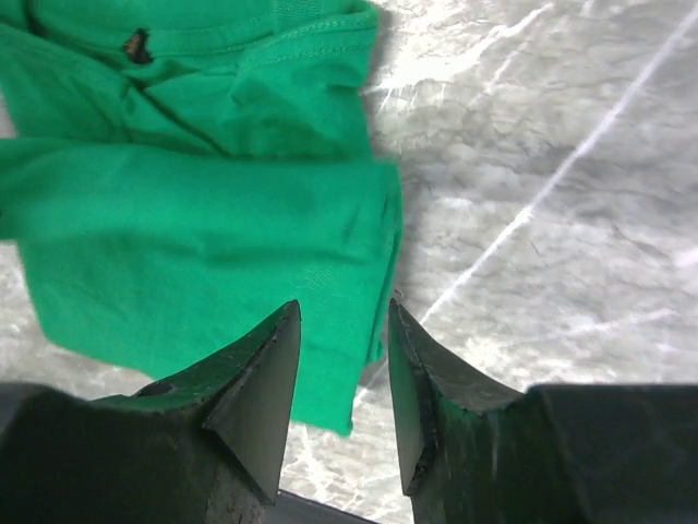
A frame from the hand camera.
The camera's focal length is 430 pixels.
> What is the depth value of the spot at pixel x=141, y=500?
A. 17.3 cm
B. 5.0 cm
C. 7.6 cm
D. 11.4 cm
B. 5.0 cm
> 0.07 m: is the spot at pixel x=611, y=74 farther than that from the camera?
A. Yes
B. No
A. Yes
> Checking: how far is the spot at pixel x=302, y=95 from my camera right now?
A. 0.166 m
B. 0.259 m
A. 0.166 m
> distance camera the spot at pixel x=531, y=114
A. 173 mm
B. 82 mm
A. 173 mm
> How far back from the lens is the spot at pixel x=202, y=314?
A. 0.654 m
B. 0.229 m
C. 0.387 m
B. 0.229 m
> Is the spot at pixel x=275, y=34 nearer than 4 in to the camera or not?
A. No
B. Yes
A. No
